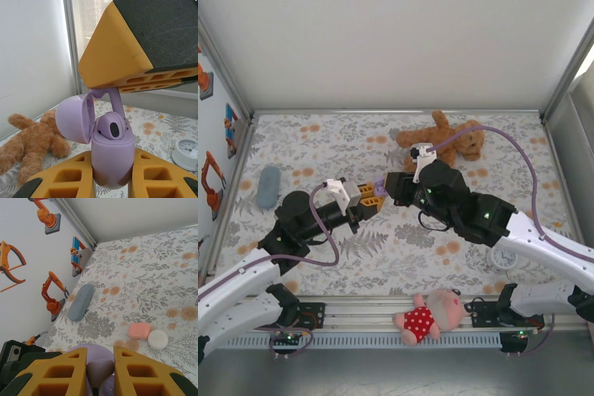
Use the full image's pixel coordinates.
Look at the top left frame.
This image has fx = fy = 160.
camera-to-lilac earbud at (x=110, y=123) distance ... 71 mm
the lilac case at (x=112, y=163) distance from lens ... 68 mm
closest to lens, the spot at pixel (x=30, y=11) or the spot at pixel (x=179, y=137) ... the spot at pixel (x=179, y=137)
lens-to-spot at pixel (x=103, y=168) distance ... 69 mm
